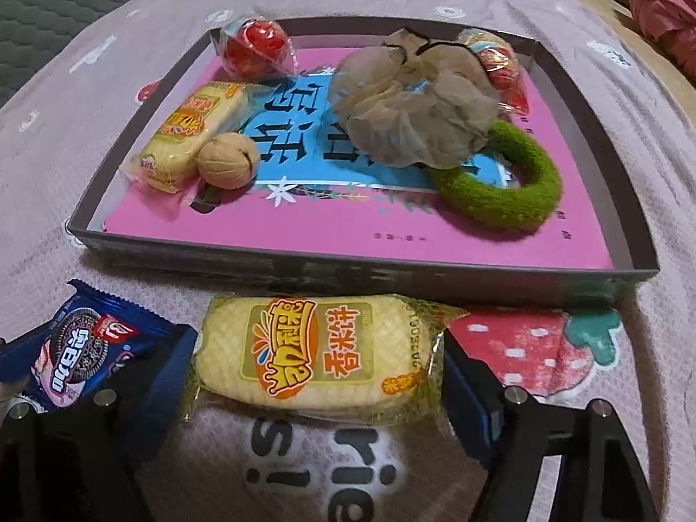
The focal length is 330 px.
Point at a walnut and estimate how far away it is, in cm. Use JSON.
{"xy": [228, 159], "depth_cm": 15.8}
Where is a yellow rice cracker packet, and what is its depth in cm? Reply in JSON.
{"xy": [315, 357], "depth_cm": 9.7}
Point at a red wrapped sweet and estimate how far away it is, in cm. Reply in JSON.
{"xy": [255, 46], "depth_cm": 20.0}
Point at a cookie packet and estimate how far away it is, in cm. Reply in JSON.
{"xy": [82, 357], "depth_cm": 11.2}
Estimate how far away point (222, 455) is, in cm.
10.6
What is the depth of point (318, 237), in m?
0.156
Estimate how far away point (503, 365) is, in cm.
11.2
